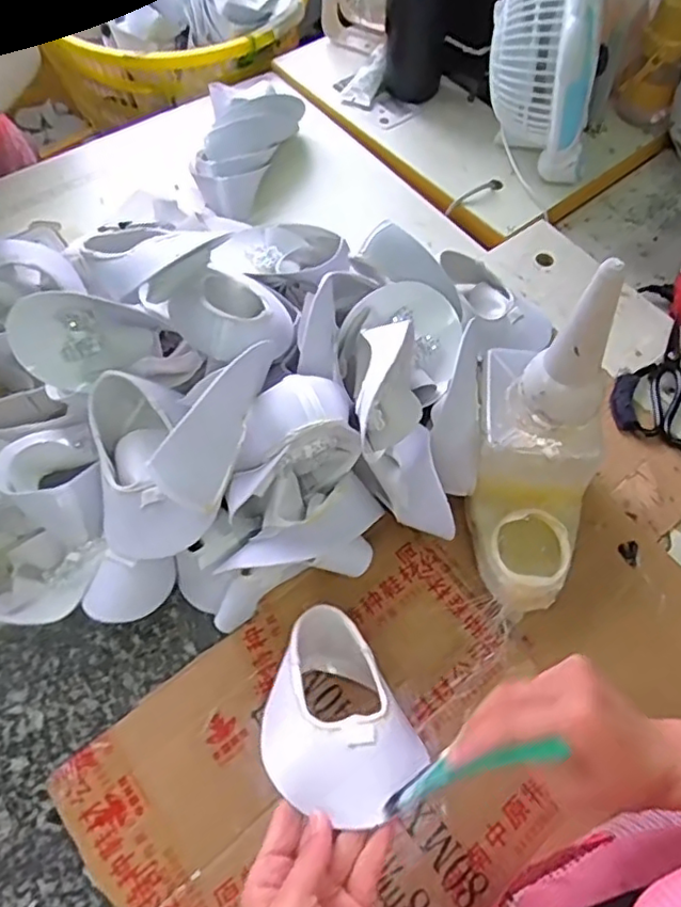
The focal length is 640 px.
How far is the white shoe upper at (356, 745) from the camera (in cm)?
47.6
